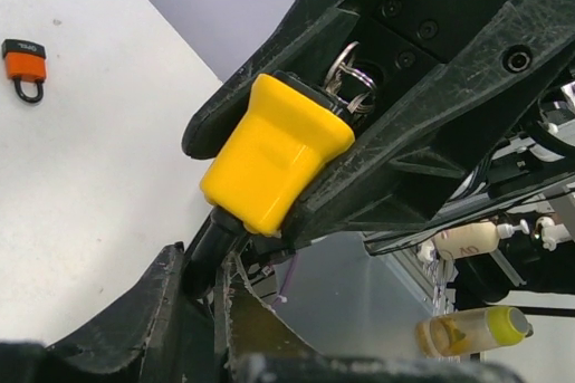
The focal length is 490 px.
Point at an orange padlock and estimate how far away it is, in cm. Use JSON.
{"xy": [22, 53], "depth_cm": 54.5}
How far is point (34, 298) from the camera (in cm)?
47.6
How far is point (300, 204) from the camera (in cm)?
12.3
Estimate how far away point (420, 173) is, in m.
0.164
